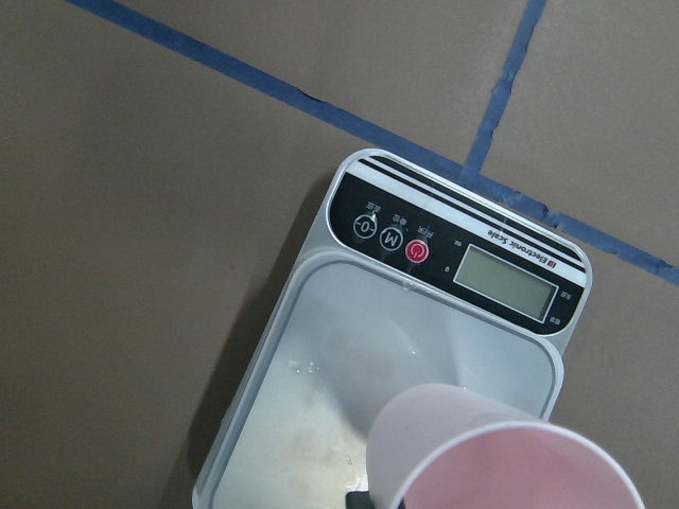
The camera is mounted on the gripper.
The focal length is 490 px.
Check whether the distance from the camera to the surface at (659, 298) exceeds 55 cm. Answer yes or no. No
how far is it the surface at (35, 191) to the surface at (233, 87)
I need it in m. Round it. 0.11 m
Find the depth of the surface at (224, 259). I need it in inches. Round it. 10 in
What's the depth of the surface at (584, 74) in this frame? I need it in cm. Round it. 28 cm
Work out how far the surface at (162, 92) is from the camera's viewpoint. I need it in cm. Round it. 25 cm
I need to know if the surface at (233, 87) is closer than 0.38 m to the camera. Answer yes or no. Yes
